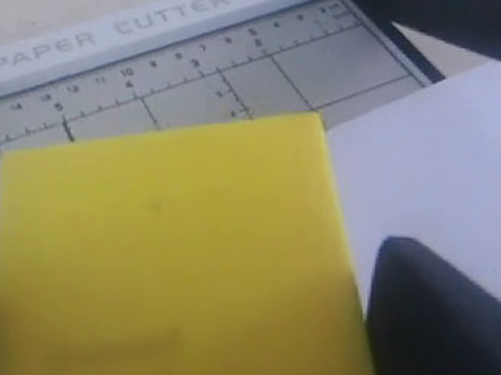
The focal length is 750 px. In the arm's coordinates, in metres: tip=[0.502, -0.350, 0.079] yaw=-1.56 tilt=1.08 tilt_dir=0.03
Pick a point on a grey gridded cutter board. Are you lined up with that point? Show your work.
Grey gridded cutter board: at (316, 55)
Spot straight below the gripper: (181, 289)
Gap right in the picture: about 0.047 m
Gap up in the picture: about 0.136 m
Picture right, in the arm's axes = (cos(yaw), sin(yaw)) = (cos(-1.56), sin(-1.56)) = (0.011, -1.000)
Picture up, in the arm's axes = (-sin(yaw), cos(yaw)) = (1.000, 0.011)
Move = gap right * picture right + gap up * picture up = 0.047 * (0.011, -1.000) + 0.136 * (1.000, 0.011) = (0.137, -0.046) m
New position = tip + move = (0.502, -0.350) + (0.137, -0.046) = (0.639, -0.396) m
Length of the move = sqrt(0.137^2 + (-0.046)^2) = 0.145 m
Lined up (within 0.02 m)? 0.145 >= 0.02, so no
